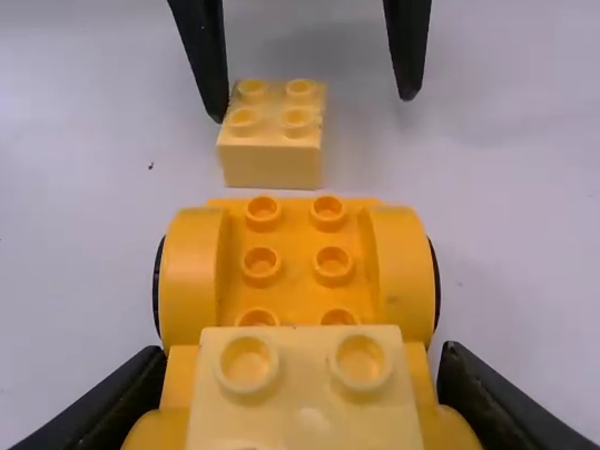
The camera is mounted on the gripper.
my fingertips and the light yellow block located at (291, 398), less than 8 cm apart?
[A] Yes
[B] No
[A]
